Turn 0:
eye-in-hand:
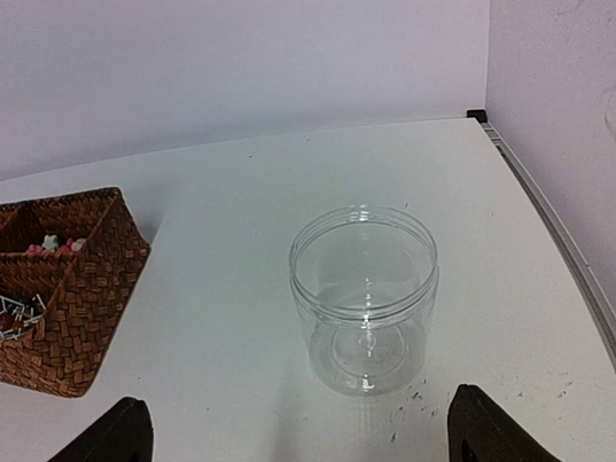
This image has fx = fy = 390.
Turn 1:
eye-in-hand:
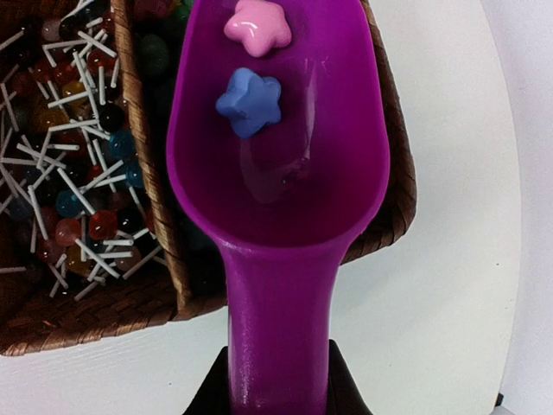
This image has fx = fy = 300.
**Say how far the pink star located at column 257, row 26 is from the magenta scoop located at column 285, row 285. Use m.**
About 0.083 m

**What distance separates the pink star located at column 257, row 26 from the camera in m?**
About 0.088 m

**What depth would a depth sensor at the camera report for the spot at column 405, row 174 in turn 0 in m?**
About 0.439 m

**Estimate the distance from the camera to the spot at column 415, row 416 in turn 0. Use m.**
About 0.230 m

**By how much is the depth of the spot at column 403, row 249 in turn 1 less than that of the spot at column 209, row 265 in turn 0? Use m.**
0.161 m

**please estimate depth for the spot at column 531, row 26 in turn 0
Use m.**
About 0.355 m

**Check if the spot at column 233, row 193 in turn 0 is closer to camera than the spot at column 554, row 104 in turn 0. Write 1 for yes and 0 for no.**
0

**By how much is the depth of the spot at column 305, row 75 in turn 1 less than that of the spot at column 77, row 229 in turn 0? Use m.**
0.295 m

